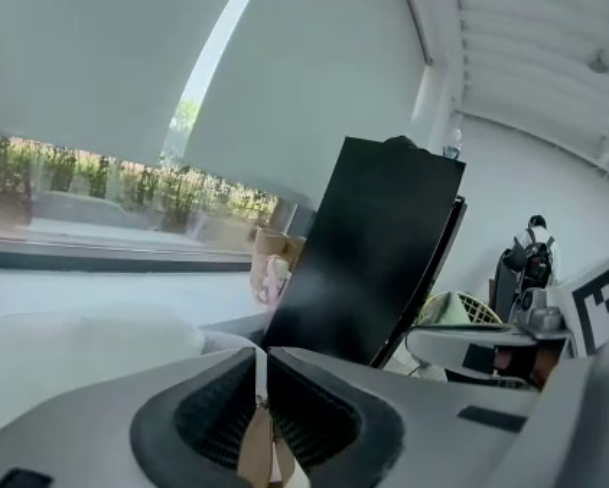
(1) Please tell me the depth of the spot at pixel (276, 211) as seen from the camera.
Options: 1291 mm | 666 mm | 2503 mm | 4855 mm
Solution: 1291 mm
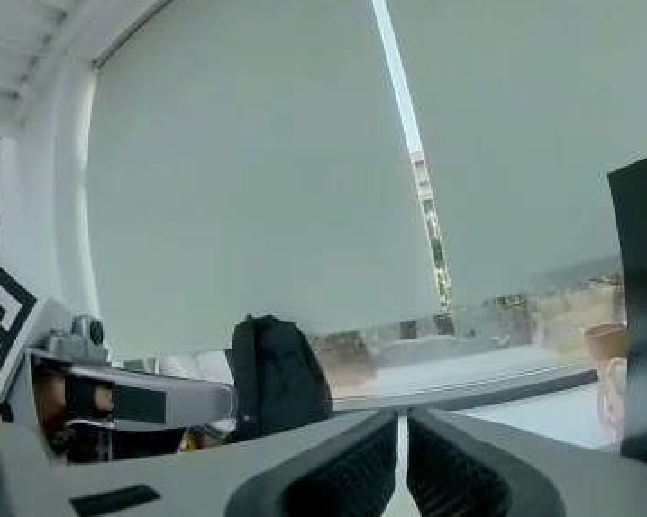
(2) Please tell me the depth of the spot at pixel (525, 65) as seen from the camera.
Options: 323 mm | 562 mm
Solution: 562 mm
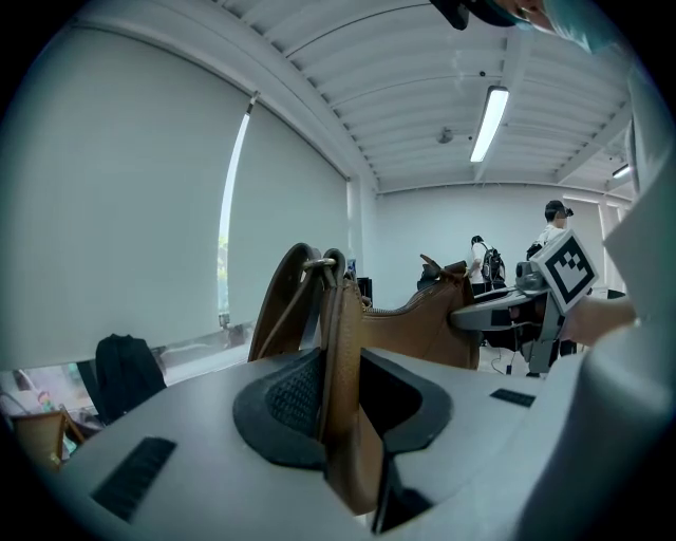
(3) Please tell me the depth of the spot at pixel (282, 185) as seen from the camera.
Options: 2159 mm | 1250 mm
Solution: 1250 mm
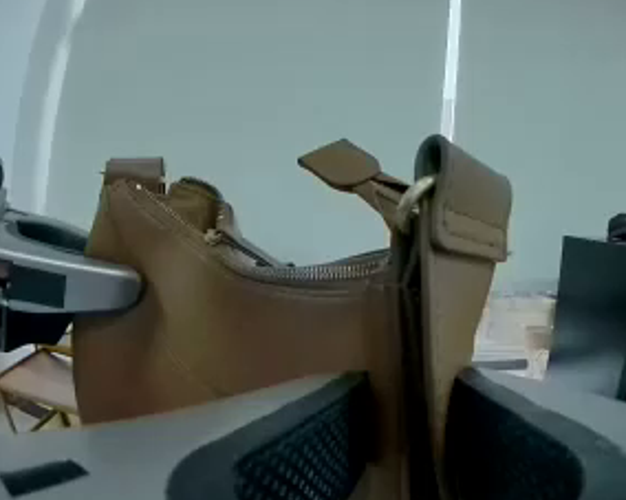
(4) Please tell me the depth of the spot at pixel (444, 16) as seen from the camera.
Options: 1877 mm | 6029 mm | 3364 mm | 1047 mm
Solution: 1047 mm
